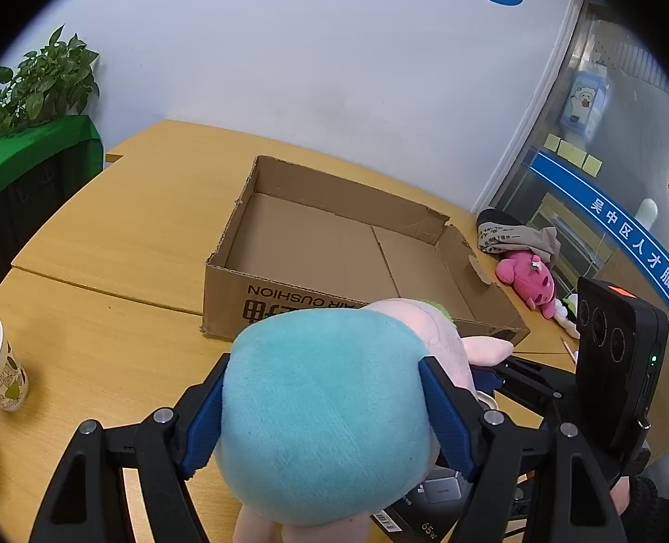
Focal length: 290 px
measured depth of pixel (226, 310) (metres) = 0.245
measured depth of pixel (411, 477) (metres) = 0.083
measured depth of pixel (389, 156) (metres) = 0.989
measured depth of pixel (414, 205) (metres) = 0.582
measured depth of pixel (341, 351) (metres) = 0.100
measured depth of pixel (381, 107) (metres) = 0.861
